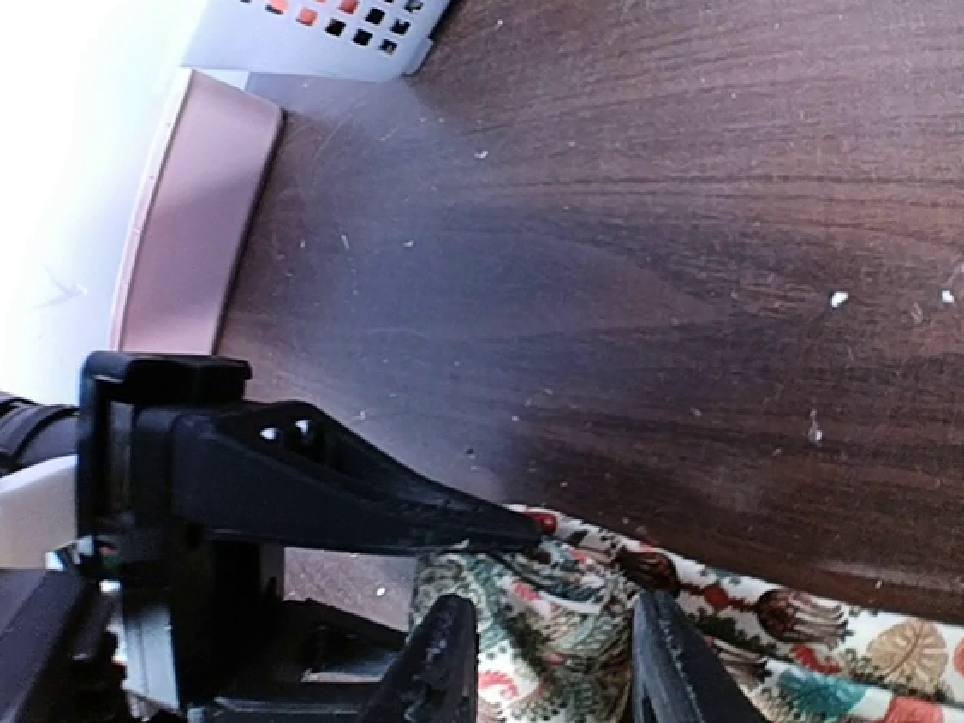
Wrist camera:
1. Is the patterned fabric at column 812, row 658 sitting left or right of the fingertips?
I'd say right.
